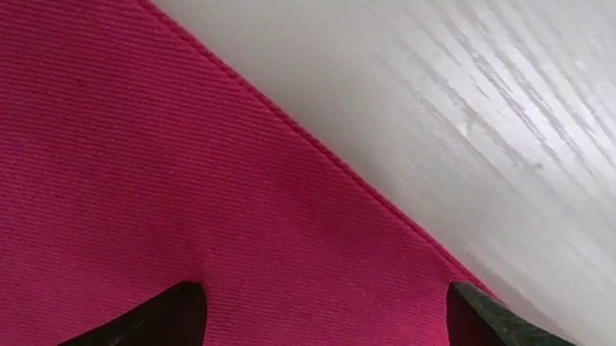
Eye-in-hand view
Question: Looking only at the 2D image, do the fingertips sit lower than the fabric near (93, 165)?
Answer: Yes.

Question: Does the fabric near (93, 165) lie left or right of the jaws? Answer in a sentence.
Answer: Relative to the end effector, the fabric near (93, 165) falls on the left.

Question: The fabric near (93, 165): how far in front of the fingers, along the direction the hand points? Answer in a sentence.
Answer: The fingertips would draw level with the fabric near (93, 165) after a forward move of 2.1 cm.

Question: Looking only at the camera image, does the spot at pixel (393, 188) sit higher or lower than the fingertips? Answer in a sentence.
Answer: The spot at pixel (393, 188) is higher in the camera image.

